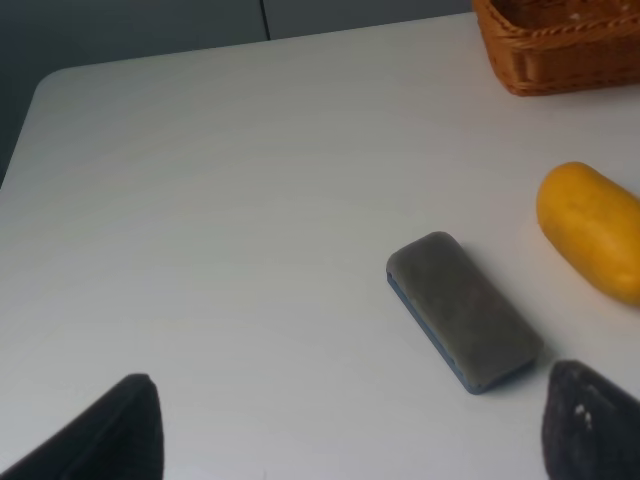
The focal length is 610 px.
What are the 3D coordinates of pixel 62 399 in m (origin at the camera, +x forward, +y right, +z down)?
(0.421, -0.176, 0.112)

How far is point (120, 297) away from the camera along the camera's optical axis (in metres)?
0.47

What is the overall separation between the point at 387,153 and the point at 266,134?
0.388ft

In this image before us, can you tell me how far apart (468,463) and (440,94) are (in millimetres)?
357

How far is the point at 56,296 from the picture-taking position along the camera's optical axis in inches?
18.85

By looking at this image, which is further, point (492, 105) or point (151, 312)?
point (492, 105)

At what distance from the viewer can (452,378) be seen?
40.8cm

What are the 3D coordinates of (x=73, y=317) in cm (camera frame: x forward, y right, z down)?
(46.5, -18.6, 6.1)

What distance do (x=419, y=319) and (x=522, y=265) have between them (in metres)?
0.10

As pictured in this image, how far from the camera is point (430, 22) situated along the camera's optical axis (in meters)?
0.68

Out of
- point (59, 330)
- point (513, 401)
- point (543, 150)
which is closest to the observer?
point (513, 401)

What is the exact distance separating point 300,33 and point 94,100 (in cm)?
25.8

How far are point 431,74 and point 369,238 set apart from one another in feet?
0.73

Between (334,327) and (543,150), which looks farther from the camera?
(543,150)

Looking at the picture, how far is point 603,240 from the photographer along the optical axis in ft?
1.35

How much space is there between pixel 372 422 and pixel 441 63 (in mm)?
389

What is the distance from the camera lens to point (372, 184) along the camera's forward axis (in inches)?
20.76

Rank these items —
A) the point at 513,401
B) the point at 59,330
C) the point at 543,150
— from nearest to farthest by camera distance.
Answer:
the point at 513,401, the point at 59,330, the point at 543,150

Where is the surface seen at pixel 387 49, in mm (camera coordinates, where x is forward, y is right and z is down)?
(650, 73, -199)

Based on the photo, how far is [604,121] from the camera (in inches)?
21.69

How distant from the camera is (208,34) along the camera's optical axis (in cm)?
74.2

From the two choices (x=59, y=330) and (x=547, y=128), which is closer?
(x=59, y=330)

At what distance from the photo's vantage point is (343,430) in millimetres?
391
